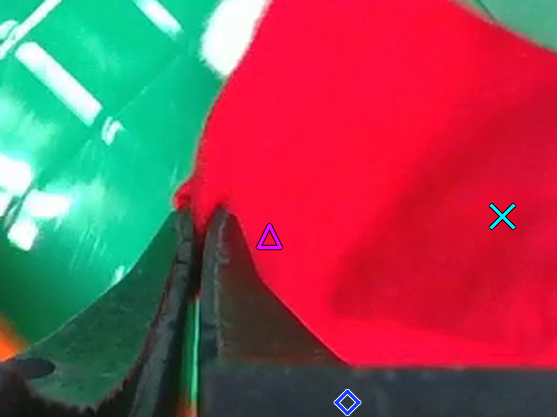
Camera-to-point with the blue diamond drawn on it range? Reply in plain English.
That's 1.3 inches.

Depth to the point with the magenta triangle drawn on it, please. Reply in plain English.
6.4 inches from the camera.

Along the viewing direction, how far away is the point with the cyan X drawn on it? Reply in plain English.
Approximately 6.9 inches.

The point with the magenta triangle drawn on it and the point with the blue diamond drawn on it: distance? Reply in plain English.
That's roughly 5.1 inches.

